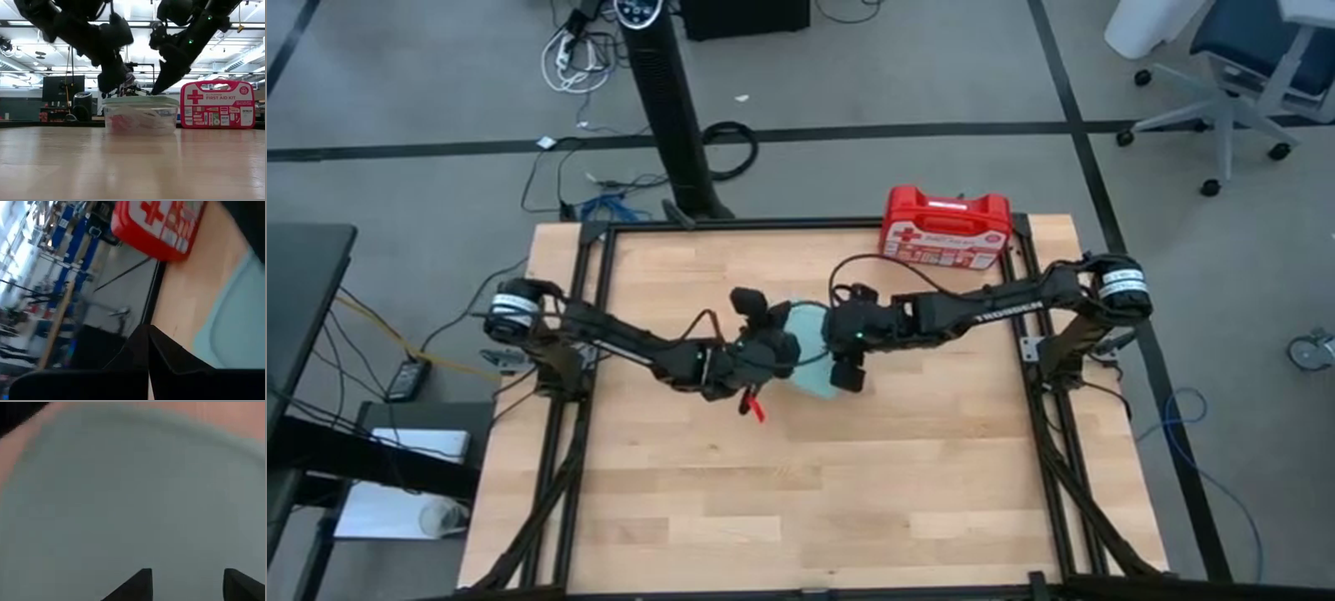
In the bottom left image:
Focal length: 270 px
With respect to the gripper, is the container lid @ column 144, row 509 located on the left or on the right?
Answer: Left
At what distance from the camera does the container lid @ column 144, row 509 appear?
Answer: 214mm
